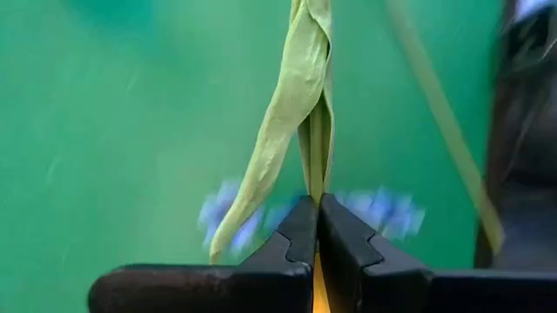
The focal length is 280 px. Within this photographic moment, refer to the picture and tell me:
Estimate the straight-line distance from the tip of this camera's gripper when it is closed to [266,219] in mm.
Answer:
124

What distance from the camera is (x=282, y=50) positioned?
0.25 metres

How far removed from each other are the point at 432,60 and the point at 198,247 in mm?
264

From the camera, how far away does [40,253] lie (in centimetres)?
21.2

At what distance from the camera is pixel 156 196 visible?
0.737ft

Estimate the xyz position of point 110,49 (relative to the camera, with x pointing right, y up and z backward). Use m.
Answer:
(-0.141, 0.091, -0.231)

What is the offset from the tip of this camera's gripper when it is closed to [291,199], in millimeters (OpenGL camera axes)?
(-1, -14, -123)

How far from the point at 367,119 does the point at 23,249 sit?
291mm

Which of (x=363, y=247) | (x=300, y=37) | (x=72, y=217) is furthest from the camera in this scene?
(x=72, y=217)

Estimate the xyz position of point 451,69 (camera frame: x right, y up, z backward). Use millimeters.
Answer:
(159, 84, -260)

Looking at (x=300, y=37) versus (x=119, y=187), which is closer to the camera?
(x=300, y=37)

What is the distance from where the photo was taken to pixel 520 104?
24.4cm

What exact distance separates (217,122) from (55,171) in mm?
131

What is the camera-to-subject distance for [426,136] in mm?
250

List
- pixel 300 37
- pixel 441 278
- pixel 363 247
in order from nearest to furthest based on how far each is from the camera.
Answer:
1. pixel 441 278
2. pixel 363 247
3. pixel 300 37

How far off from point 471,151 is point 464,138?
0.01m

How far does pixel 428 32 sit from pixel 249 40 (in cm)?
16.7

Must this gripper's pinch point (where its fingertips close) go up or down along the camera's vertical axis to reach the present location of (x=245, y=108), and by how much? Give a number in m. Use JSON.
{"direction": "up", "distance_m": 0.062}

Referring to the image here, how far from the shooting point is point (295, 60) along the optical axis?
0.10 metres

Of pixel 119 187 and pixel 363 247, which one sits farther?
pixel 119 187

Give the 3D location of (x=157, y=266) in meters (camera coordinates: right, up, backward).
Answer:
(-0.015, -0.013, -0.035)

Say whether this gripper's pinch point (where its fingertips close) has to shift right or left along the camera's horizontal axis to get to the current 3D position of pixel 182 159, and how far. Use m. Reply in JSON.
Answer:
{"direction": "left", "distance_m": 0.090}

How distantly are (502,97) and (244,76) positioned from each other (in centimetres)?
23.3

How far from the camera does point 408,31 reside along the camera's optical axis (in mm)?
259

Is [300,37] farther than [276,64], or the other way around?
[276,64]

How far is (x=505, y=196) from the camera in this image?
0.25 meters

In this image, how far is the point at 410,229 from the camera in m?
0.24
